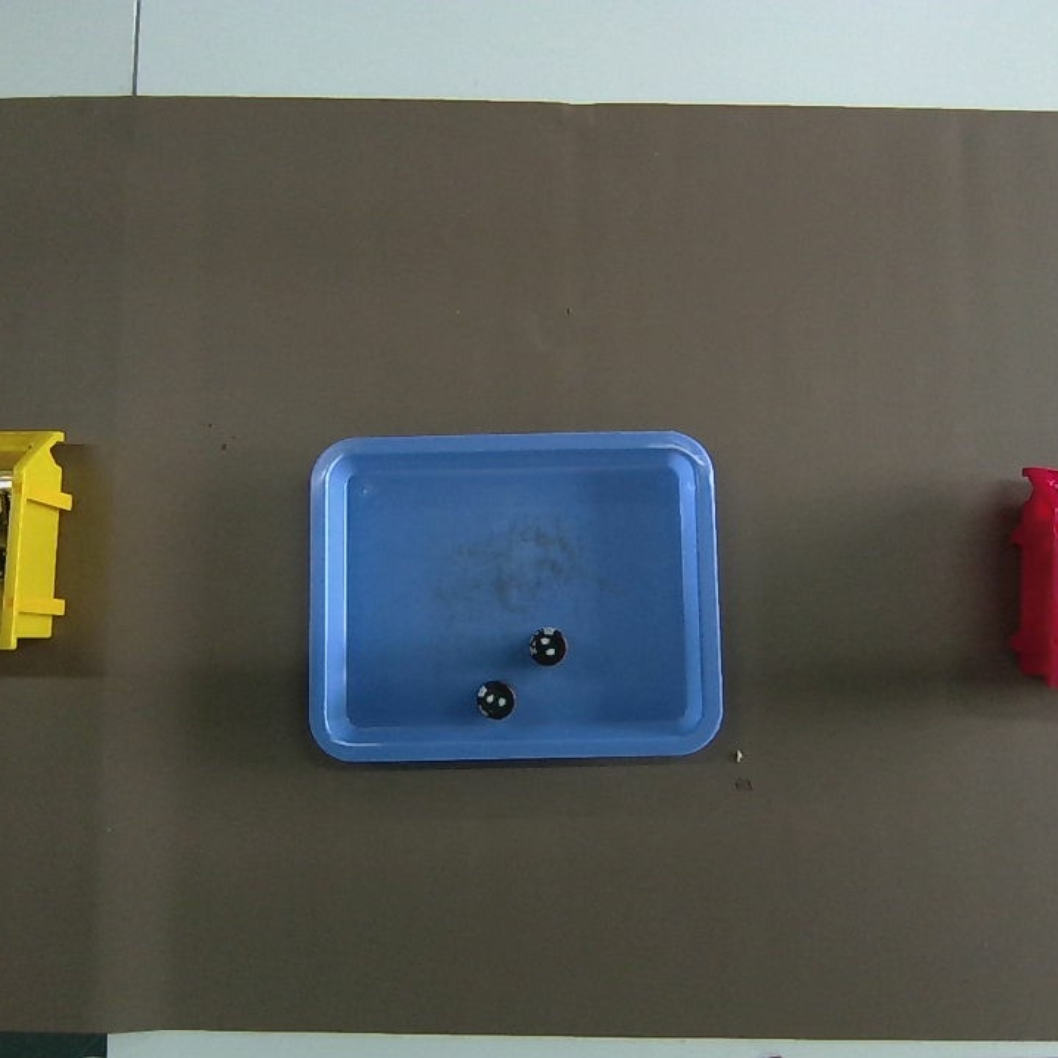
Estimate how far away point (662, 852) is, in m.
0.825
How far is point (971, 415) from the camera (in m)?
0.873
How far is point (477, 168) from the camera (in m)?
0.890
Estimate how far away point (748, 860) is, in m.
0.824
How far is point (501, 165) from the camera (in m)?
0.889
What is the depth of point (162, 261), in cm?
88.2
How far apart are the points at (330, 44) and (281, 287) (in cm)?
23.1
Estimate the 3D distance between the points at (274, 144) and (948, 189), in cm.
59.6
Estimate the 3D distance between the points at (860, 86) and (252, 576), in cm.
68.9
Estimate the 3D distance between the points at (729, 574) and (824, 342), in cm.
22.2
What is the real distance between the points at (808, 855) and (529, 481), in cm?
38.6
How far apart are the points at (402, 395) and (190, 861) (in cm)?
42.5
